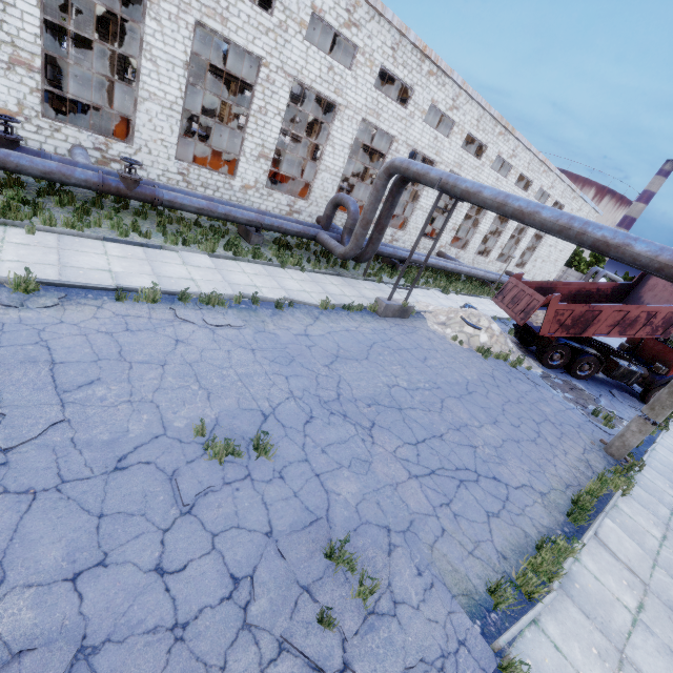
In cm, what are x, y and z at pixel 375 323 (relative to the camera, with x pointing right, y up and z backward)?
(143, 48, -1221)

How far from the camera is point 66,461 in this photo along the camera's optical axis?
13.8ft

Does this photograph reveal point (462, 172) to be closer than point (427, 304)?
No

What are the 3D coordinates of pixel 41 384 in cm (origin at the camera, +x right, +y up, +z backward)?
(-434, -70, -495)

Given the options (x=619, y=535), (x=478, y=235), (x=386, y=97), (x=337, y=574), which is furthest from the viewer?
(x=478, y=235)

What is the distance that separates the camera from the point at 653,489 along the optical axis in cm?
929

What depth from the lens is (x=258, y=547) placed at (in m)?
4.18

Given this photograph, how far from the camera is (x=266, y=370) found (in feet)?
24.1

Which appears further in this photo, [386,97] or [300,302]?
[386,97]

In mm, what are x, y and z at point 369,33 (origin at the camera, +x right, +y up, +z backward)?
(1629, 14918, -16547)

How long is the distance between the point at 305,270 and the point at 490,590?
39.4 feet

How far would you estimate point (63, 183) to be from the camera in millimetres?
10258

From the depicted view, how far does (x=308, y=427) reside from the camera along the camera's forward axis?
6.32m

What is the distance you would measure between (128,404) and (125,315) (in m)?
2.69

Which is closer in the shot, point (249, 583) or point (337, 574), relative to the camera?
point (249, 583)

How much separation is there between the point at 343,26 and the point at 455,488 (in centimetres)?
1988

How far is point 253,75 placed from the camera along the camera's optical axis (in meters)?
30.2

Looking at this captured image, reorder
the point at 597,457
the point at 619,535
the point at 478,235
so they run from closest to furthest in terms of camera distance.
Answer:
the point at 619,535 → the point at 597,457 → the point at 478,235

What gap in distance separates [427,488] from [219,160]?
1969 cm

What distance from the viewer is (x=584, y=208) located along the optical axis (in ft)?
131

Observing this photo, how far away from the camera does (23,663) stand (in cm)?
263

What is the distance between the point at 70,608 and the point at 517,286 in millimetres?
17020

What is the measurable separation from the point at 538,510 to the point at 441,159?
23.4 meters
